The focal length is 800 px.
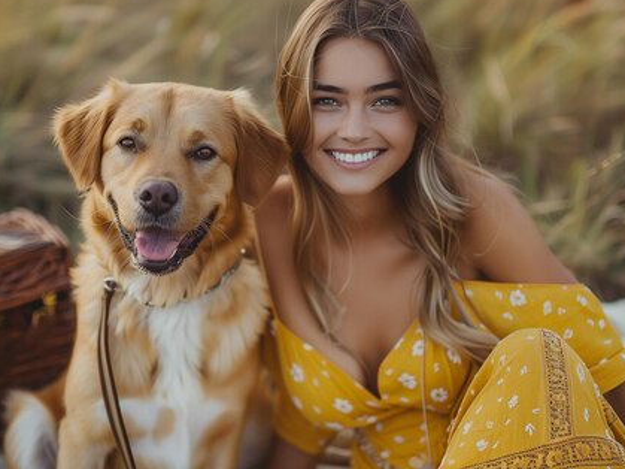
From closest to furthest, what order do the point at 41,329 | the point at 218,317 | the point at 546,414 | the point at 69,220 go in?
the point at 546,414 → the point at 218,317 → the point at 41,329 → the point at 69,220

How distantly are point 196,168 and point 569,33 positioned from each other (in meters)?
3.65

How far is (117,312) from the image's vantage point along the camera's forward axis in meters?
2.17

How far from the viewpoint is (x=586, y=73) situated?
486cm

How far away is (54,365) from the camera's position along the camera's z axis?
2.92m

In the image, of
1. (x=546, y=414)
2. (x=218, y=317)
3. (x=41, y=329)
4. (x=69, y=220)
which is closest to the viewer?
(x=546, y=414)

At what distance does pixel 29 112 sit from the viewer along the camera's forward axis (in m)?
4.53

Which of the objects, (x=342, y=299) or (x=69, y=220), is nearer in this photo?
(x=342, y=299)

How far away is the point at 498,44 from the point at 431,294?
340 centimetres

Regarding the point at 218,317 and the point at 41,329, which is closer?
the point at 218,317

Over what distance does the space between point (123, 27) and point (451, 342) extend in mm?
3652

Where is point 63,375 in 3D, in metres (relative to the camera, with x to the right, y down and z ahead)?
(-0.78, 0.44, 2.50)

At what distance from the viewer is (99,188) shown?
6.98ft

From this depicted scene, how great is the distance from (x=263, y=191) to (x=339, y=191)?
0.21 m

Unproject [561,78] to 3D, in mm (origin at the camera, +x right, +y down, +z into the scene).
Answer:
(1487, -931, 4846)

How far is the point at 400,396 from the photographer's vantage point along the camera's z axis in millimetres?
2238

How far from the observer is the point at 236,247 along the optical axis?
220 cm

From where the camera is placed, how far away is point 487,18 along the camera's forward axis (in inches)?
209

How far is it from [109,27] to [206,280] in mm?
3405

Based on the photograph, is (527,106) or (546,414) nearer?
(546,414)

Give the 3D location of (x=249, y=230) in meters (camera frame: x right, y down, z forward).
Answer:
(-0.18, -0.01, 2.26)

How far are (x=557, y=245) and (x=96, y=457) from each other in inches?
109

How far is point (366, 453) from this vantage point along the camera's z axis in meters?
2.45
